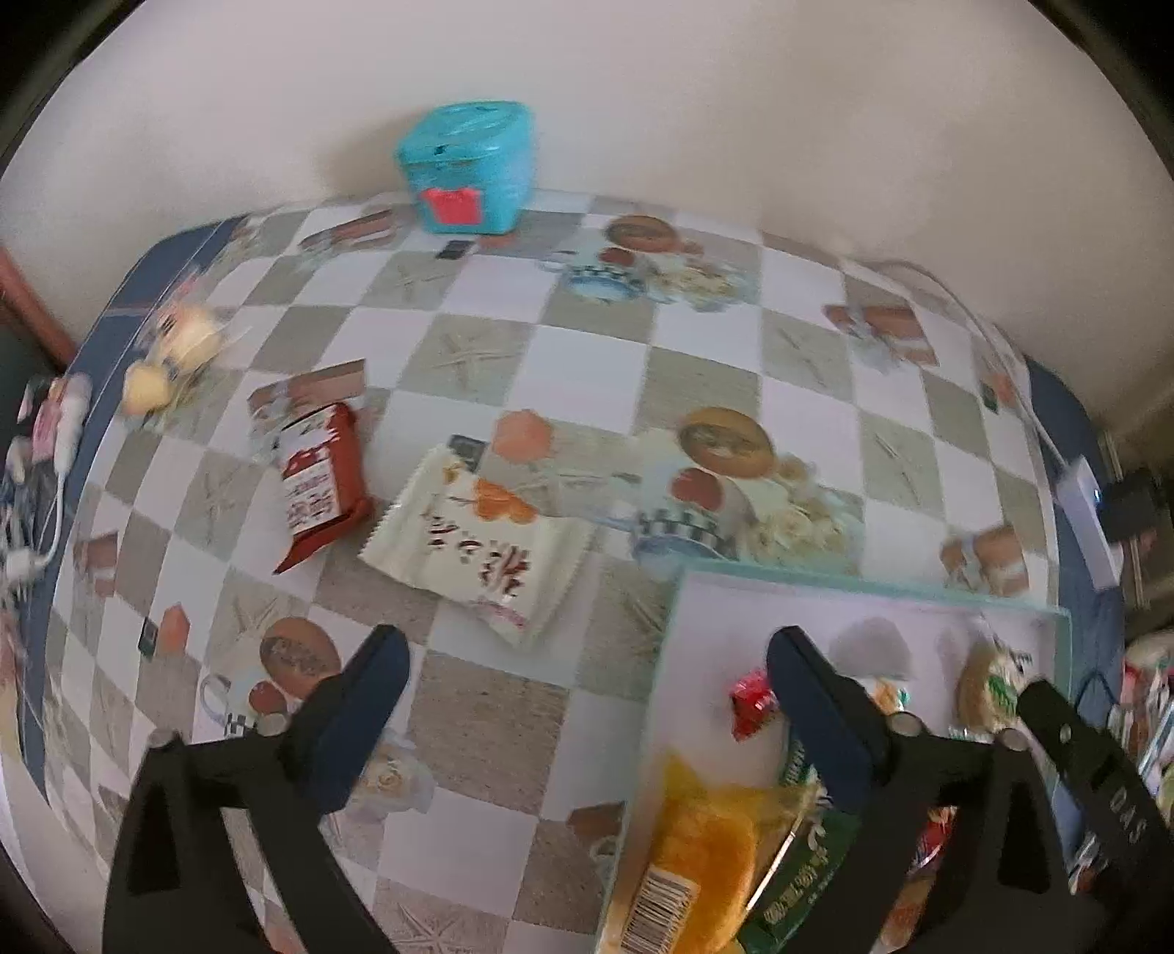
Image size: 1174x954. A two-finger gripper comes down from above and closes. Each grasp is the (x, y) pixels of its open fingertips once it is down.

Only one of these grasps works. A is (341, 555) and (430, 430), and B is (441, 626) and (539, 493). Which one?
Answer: B

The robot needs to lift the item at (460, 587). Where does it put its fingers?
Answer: [[434, 623], [518, 478]]

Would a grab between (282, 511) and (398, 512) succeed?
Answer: Yes

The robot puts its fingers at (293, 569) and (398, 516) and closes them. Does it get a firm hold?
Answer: No

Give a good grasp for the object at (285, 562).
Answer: [[283, 508], [384, 461]]

